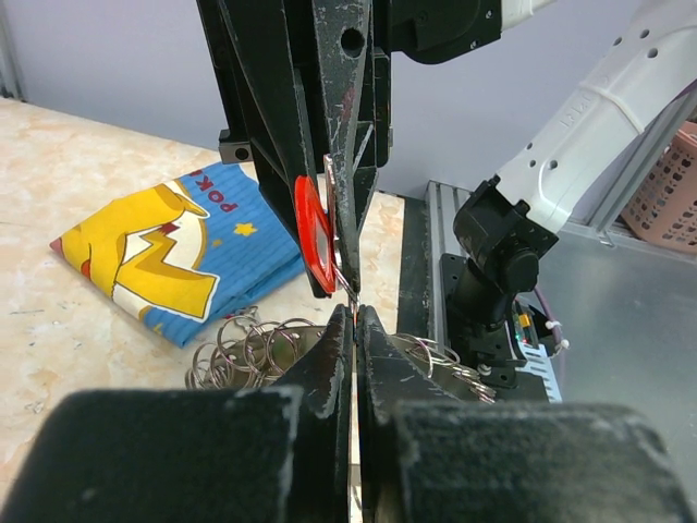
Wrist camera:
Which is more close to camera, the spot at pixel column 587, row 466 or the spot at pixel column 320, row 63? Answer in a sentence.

Checking the spot at pixel column 587, row 466 against the spot at pixel column 320, row 63, the one with less depth is the spot at pixel column 587, row 466.

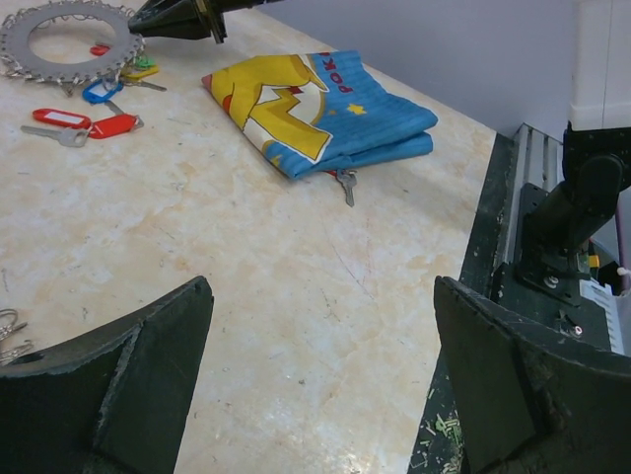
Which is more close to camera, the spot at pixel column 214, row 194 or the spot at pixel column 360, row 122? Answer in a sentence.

Checking the spot at pixel column 214, row 194 against the spot at pixel column 360, row 122, the one with less depth is the spot at pixel column 214, row 194.

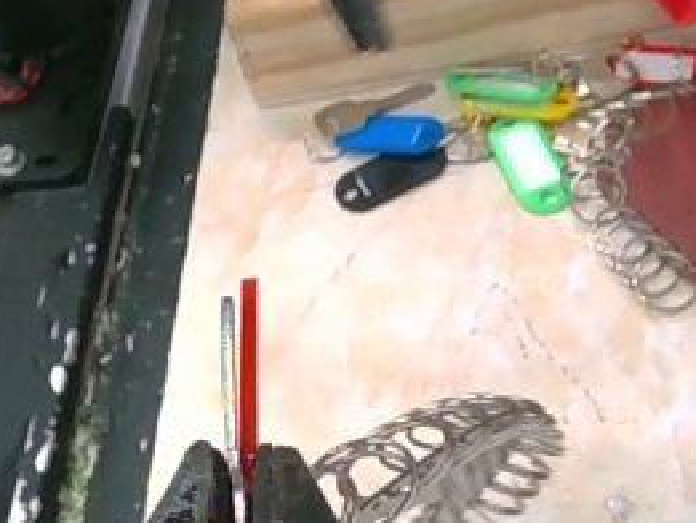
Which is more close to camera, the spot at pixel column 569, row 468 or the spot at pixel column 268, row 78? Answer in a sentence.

Checking the spot at pixel column 569, row 468 against the spot at pixel column 268, row 78, the one with less depth is the spot at pixel column 569, row 468.

